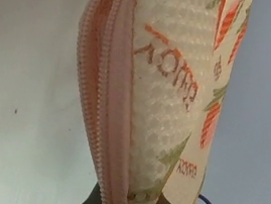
Prompt: Which of the bag at x=190, y=53 and pixel x=7, y=49 is the camera farther from? Tell me briefly.
Response: Looks like pixel x=7, y=49.

Prompt: How much farther away does pixel x=223, y=189 sit than pixel x=98, y=22? Tell me briefly.
Response: Around 79.7cm, I think.

Prompt: How far off is pixel x=3, y=134 from whoever took this picture? Tell me briefly.
Response: 25.5cm, roughly.

Prompt: Depth estimate for pixel x=107, y=136, please. Tell me briefly.
Response: Around 8.6cm.

Prompt: What's the depth of pixel x=43, y=17 in this frame? Tell me briefly.
Response: It's about 24.1cm away.

